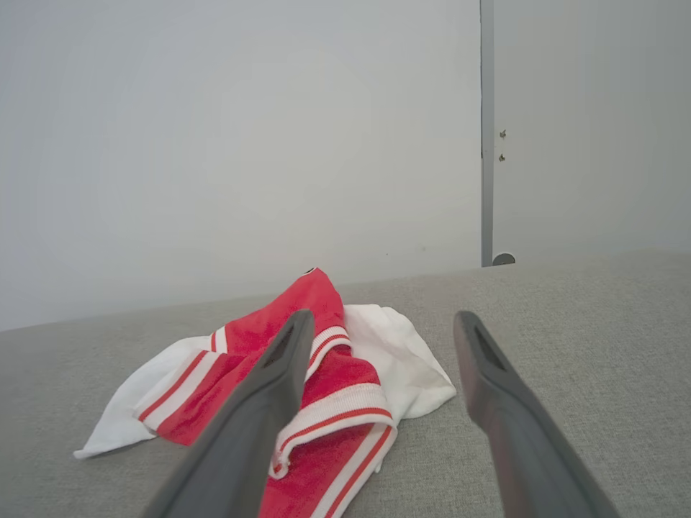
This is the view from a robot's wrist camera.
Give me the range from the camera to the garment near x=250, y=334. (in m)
Somewhere near 0.283 metres.

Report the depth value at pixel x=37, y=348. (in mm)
Its depth is about 436 millimetres.

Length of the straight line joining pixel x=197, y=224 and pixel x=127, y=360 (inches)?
It comes to 11.4 inches.

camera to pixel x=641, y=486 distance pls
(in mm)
166 millimetres from the camera.

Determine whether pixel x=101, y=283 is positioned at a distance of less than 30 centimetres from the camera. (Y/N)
N

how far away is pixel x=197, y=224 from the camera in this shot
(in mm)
Somewhere near 605 millimetres.

